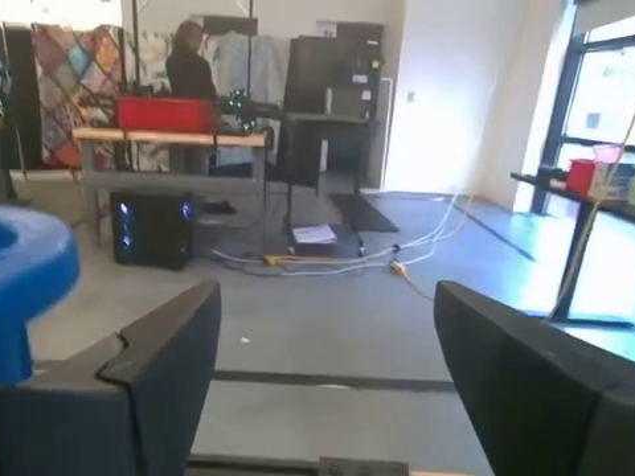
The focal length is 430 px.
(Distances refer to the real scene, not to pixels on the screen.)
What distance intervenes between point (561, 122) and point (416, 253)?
2.67 m

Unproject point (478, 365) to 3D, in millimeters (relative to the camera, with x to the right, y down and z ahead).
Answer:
(32, 26, 89)

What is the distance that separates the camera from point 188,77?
3.03 meters

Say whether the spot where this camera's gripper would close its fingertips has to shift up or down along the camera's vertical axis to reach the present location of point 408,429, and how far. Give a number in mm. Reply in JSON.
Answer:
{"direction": "down", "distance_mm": 681}

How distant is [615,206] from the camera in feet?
5.54

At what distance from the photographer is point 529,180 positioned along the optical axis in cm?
224.0

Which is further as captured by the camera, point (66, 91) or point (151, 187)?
point (66, 91)

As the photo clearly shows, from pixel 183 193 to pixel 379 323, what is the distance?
1.44 meters

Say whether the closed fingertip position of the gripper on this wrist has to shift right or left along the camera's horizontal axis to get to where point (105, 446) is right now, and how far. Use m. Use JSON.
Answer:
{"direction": "left", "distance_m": 0.030}

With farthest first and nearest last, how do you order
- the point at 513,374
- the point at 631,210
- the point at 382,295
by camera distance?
the point at 382,295, the point at 631,210, the point at 513,374

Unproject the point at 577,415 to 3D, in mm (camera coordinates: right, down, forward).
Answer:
(37, 26, 64)

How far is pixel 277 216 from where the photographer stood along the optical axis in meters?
3.45

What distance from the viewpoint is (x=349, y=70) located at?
2.97 meters

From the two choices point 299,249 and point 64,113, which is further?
point 64,113

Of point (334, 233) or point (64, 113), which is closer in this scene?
point (334, 233)

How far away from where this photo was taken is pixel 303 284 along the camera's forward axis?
272.5 centimetres

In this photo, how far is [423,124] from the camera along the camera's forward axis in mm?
5207

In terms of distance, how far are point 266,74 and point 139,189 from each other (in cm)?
129.1

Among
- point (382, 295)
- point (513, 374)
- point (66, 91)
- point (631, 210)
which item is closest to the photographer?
point (513, 374)

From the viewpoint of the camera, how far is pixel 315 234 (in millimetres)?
3248

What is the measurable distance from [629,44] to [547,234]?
181.5 centimetres

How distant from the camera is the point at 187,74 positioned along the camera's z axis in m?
3.04

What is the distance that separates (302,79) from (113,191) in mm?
1493

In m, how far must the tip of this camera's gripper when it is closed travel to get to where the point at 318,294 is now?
2.53

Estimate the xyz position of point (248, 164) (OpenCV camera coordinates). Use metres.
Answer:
(-0.489, -0.513, 2.954)

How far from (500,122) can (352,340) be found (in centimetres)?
409.7

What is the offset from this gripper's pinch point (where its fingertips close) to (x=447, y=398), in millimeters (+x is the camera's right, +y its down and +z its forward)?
(525, 636, 1677)
